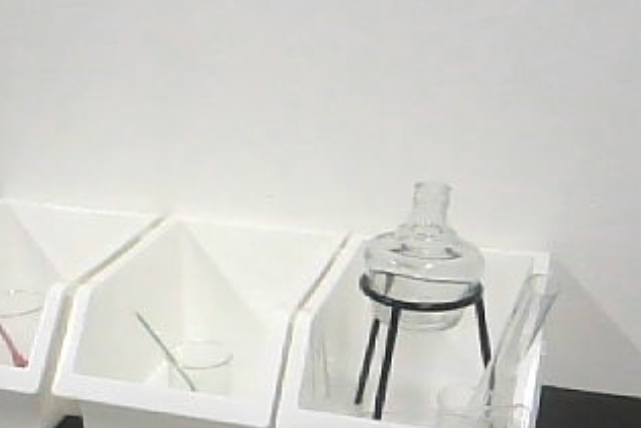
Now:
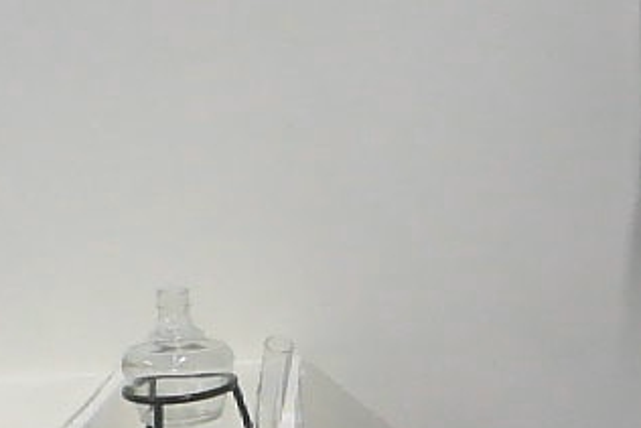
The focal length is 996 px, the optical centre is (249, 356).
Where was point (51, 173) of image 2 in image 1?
[322, 16]
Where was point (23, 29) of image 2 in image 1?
out of view
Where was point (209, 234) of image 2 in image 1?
[481, 108]
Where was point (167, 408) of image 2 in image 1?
[402, 313]
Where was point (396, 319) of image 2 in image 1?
out of view
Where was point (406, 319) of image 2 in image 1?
out of view
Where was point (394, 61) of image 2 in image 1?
out of view
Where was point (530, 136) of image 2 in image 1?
out of view
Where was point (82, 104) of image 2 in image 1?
out of view
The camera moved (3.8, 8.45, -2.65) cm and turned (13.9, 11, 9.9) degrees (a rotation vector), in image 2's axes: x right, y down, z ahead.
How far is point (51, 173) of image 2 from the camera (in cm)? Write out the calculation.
Match in image 1: (322, 16)
Lens distortion: small
With the camera's turn undone = (322, 16) rotated by (-13.9, -11, -9.9) degrees = (94, 277)
Shift in y = 277 - 173 = 104 px
Pixels from centre = 277 - 356 = -79 px
Depth = (focal length * move down - pixels from centre * move ahead) / shift = (996 * 8.45 - (-79) * (-2.65)) / 104 = (8416.2 - 209.35) / 104 = 8206.85 / 104 = 78.9 cm
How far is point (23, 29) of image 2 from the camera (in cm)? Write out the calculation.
Match in image 1: out of view, so can't triangulate
Depth: about 77.1 cm
